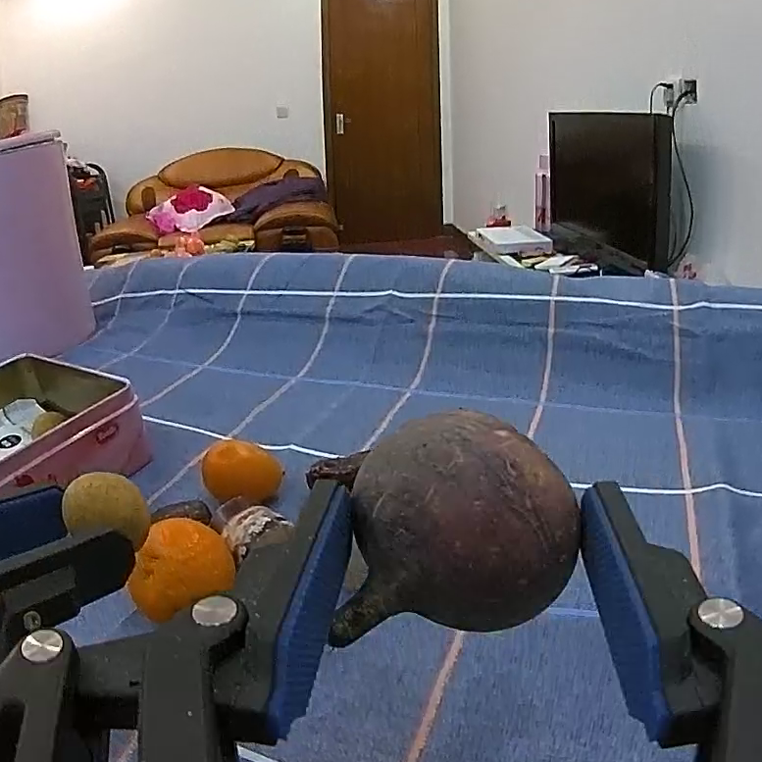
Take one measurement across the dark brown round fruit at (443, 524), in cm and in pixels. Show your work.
True span ≈ 4.4 cm
Opposite edges: (353, 536), (579, 508)
Apparent span = sqrt((579 - 353)^2 + (536 - 508)^2) = 228 px
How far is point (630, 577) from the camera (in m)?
0.085
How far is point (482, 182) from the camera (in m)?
3.719
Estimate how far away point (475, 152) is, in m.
3.817
